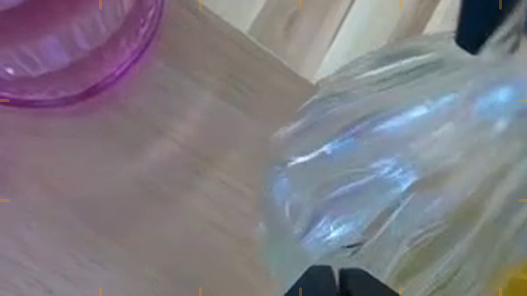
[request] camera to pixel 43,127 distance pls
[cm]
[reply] 16.5 cm, roughly.
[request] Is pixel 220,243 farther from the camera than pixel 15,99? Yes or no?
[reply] yes
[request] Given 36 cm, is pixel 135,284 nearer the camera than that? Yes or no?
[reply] yes
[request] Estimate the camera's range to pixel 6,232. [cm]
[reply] Around 16.1 cm.
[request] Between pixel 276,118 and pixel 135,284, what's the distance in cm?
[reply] Around 6.4 cm.
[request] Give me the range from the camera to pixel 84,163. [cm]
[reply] The depth is 16.6 cm.
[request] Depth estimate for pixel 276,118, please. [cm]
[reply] Roughly 17.6 cm.
